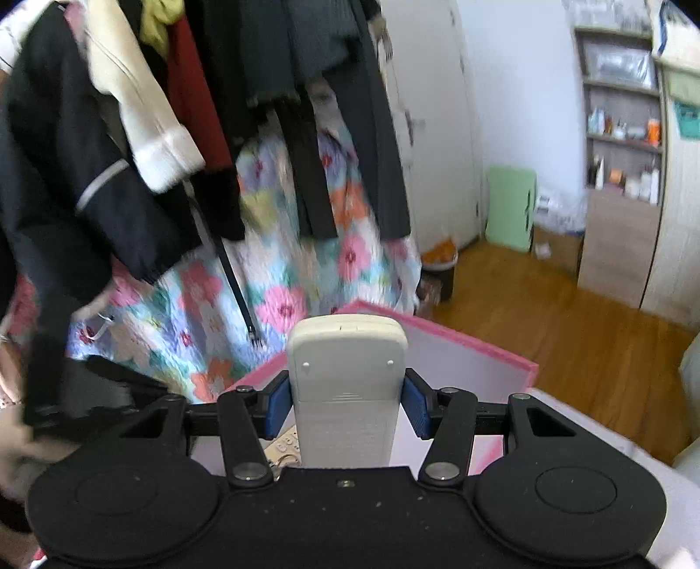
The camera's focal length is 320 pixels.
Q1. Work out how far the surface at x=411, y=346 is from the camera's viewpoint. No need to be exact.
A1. 13 inches

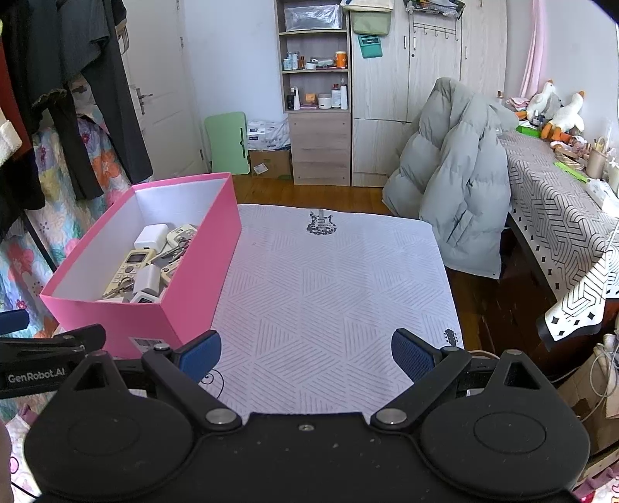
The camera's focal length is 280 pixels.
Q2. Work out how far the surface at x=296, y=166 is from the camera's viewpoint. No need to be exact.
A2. 84 inches

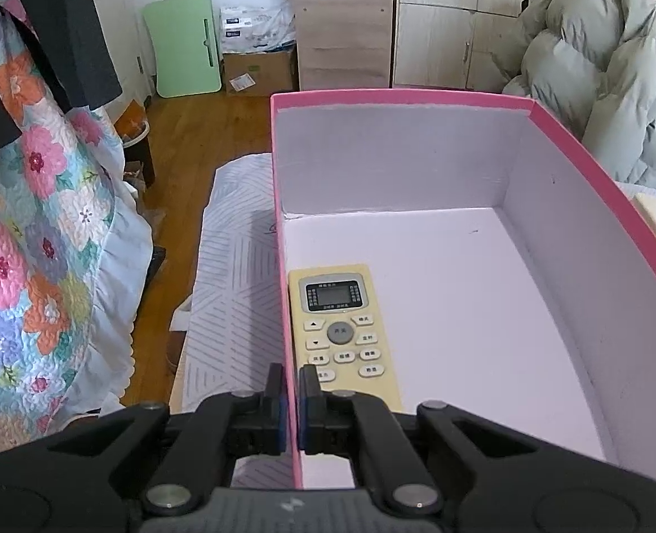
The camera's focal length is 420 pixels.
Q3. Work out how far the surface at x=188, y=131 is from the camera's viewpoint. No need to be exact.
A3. 73 inches

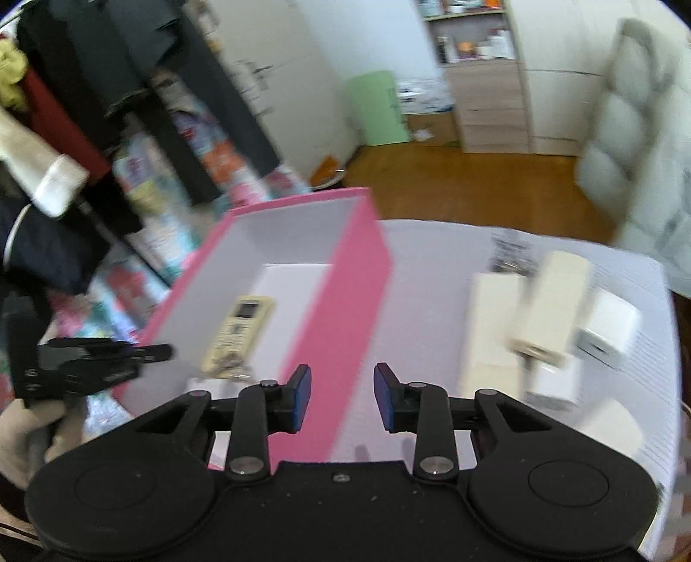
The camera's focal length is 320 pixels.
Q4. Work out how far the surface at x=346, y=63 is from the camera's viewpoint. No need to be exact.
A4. 72 inches

